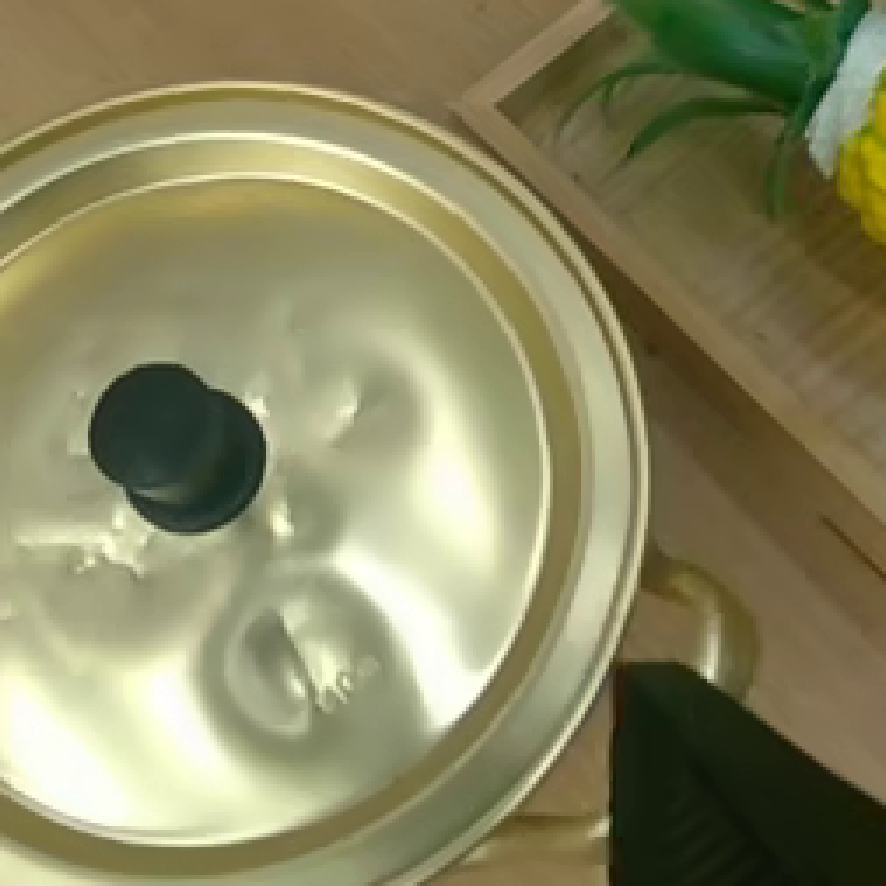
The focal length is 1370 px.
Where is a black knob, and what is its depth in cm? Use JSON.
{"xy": [176, 439], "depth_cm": 23.2}
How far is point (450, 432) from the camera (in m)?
0.26
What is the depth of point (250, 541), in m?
0.25
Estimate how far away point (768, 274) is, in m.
0.33
